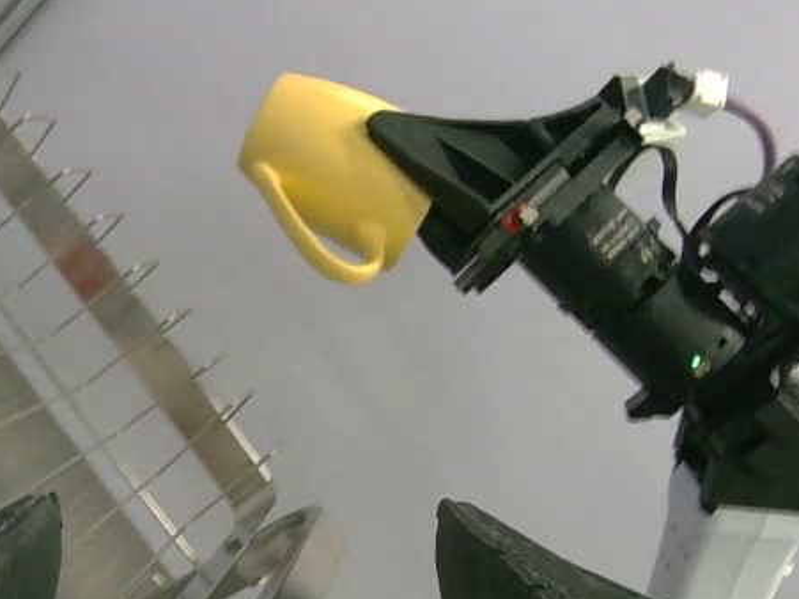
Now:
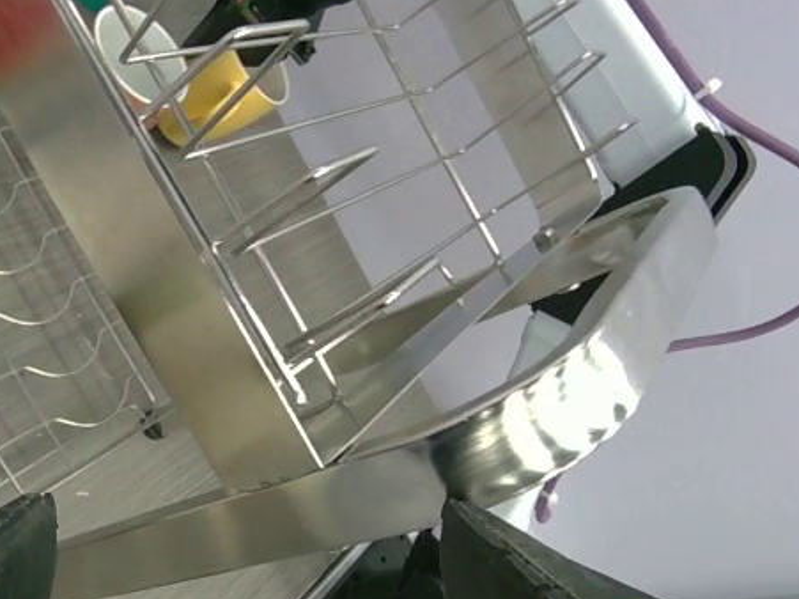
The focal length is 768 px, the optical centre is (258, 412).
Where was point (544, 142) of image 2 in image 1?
[221, 450]
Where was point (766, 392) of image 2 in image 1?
hidden
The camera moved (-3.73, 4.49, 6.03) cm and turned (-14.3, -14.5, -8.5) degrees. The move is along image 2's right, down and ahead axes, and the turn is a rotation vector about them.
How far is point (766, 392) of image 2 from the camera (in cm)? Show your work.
Match in image 1: hidden, so can't triangulate
Estimated depth ~ 71.0 cm
